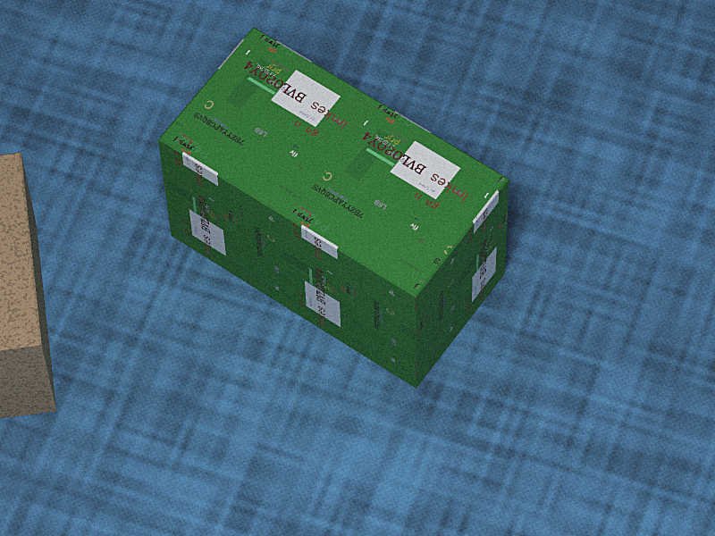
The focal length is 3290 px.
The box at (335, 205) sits 1.23 m from the camera.
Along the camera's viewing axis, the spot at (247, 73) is 1.26 m out.
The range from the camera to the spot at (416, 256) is 1.22 m.
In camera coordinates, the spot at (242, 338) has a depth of 1.30 m.
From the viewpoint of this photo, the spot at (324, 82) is 1.26 m away.
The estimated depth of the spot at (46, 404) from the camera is 1.27 m.
